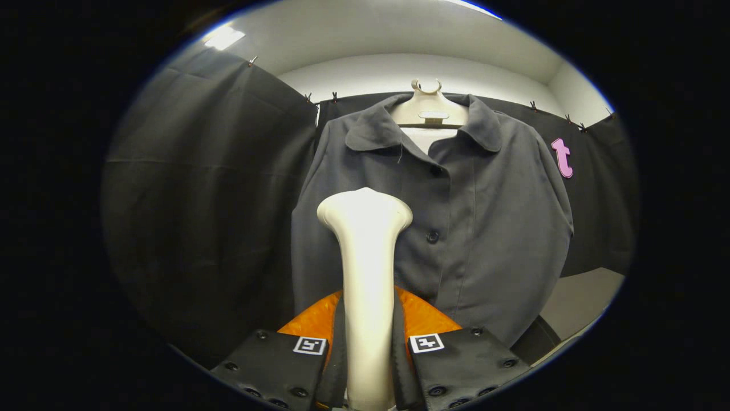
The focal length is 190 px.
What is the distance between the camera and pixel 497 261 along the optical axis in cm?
20.9

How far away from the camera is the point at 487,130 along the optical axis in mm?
218

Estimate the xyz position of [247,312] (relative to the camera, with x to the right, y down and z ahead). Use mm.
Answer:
(-539, 503, 572)

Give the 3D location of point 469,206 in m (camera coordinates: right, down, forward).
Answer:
(0.134, -0.009, 0.229)

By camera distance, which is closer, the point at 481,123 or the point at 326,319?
the point at 326,319

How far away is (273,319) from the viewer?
69.8 cm

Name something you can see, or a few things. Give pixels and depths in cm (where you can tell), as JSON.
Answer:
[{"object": "cream plastic garment steamer", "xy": [366, 268], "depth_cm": 11.6}, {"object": "dark grey buttoned shirt", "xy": [485, 228], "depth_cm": 22.0}, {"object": "cream hanger", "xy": [429, 111]}, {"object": "black cloth wall", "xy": [205, 217]}]

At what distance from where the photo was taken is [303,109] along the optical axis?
101.9 cm

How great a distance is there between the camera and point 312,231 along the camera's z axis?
0.26 meters

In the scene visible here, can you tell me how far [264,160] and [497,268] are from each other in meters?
0.92

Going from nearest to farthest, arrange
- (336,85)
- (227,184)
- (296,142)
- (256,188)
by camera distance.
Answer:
1. (227,184)
2. (256,188)
3. (296,142)
4. (336,85)

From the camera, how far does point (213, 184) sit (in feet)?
1.56

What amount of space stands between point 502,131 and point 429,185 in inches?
7.24

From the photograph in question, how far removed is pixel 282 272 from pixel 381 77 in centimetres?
169.3

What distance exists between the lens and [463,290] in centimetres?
21.5

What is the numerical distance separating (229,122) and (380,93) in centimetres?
104.3

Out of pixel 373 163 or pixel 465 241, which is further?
pixel 373 163

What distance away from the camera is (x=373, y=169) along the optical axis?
0.27 m
